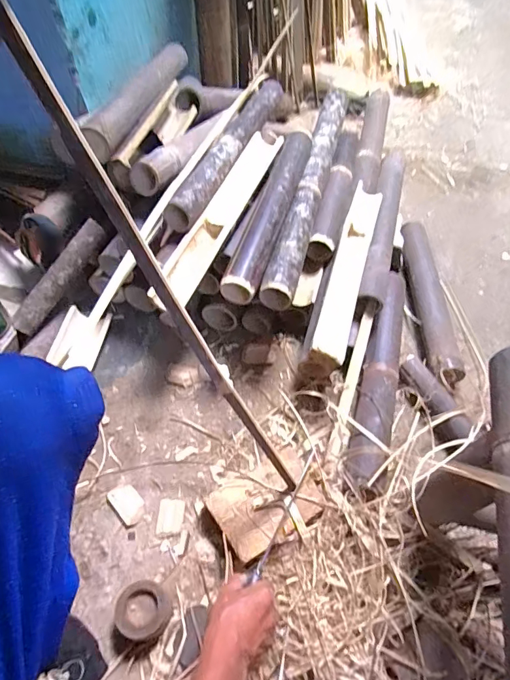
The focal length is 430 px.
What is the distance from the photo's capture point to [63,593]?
356 millimetres

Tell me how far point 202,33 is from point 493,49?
3.861ft

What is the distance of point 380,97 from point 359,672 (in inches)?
50.92

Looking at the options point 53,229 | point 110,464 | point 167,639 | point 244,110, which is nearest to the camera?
point 167,639

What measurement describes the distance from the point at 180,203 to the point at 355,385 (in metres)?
0.45

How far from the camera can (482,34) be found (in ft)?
5.75

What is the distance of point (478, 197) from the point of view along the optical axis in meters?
1.16

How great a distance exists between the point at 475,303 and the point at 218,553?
2.478 ft

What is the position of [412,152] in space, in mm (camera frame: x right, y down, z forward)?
(474, -564, 1283)

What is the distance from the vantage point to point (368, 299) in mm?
815

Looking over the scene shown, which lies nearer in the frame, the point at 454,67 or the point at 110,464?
the point at 110,464

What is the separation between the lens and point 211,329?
86.5 centimetres

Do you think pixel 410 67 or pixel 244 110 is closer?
pixel 244 110

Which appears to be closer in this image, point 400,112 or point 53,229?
point 53,229

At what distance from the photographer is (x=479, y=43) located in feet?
5.58

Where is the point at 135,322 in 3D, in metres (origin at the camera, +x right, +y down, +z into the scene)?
(-0.247, -0.036, 0.877)

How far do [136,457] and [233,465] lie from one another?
0.562ft

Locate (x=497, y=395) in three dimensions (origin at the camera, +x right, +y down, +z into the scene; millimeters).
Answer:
(253, 58, 444)

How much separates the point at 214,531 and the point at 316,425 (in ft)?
0.83

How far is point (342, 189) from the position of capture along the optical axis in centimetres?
95.8

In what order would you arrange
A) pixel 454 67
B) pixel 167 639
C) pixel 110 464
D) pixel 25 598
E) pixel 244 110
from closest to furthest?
pixel 25 598, pixel 167 639, pixel 110 464, pixel 244 110, pixel 454 67

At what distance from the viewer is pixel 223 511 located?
65.5 cm

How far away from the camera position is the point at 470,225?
1.09m
